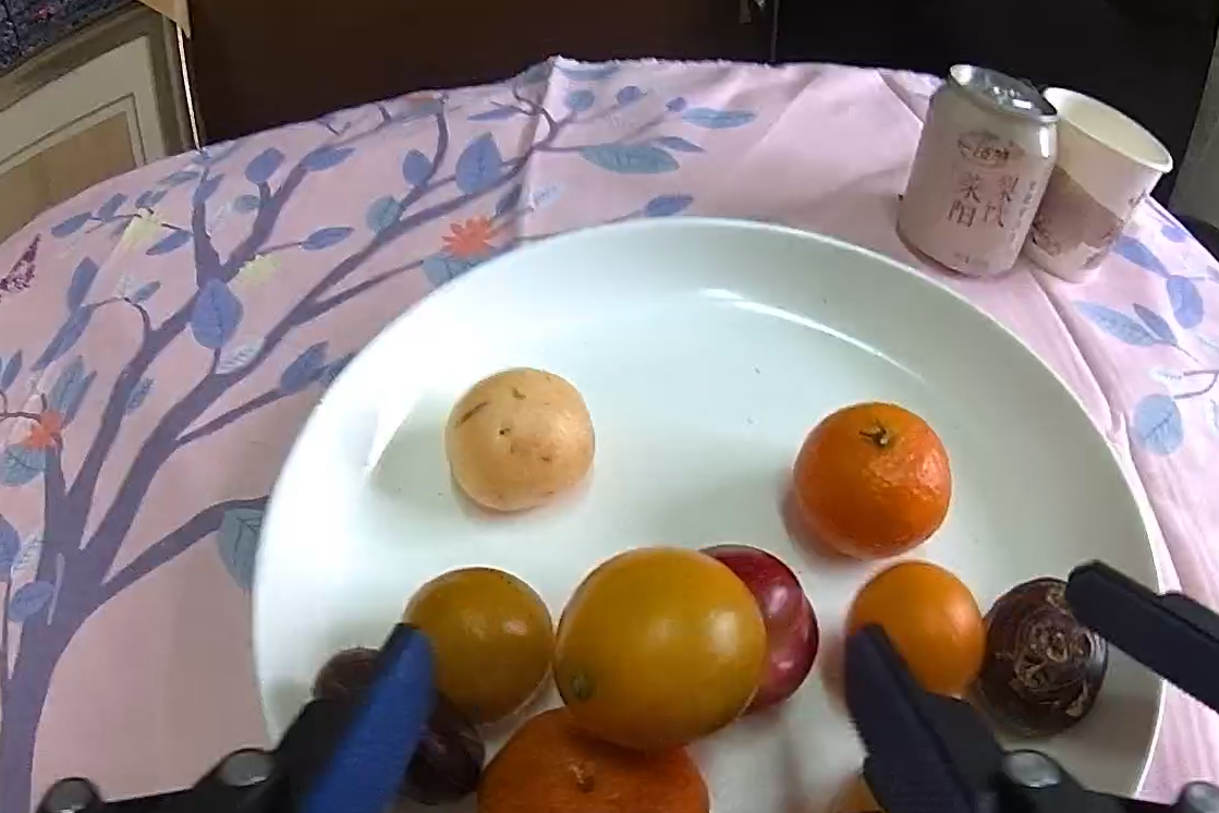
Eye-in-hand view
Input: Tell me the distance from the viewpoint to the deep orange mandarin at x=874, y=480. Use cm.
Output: 16.6 cm
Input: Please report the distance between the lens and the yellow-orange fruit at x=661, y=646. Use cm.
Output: 10.3 cm
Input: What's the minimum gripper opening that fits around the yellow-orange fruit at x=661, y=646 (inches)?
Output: 1.4 in
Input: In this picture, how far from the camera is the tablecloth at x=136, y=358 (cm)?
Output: 24.5 cm
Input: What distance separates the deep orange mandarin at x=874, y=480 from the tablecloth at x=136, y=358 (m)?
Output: 0.308 m
